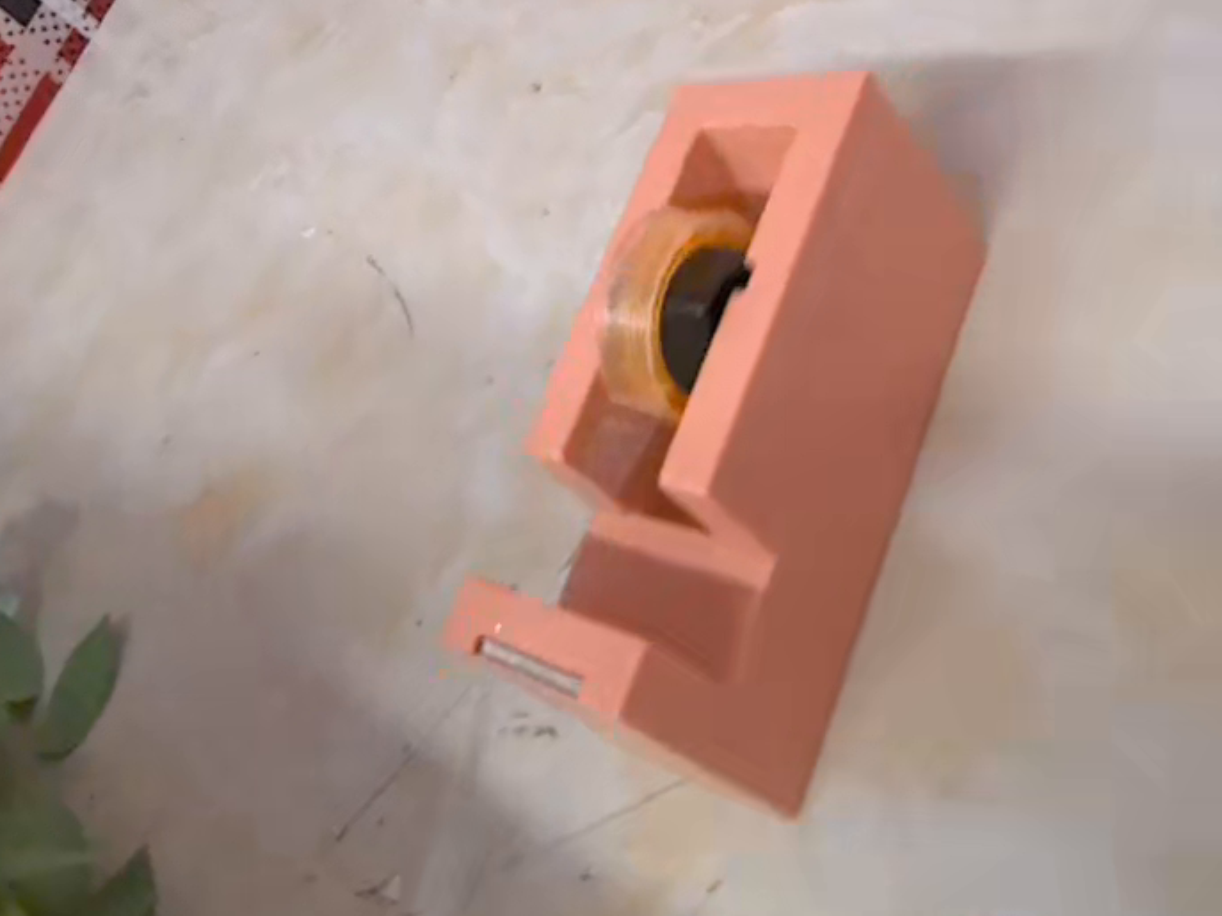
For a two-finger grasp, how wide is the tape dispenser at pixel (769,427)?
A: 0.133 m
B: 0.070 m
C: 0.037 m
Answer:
B
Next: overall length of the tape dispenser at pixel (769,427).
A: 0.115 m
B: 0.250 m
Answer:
A
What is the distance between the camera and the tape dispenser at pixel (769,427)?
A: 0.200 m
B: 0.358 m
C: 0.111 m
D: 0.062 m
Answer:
A
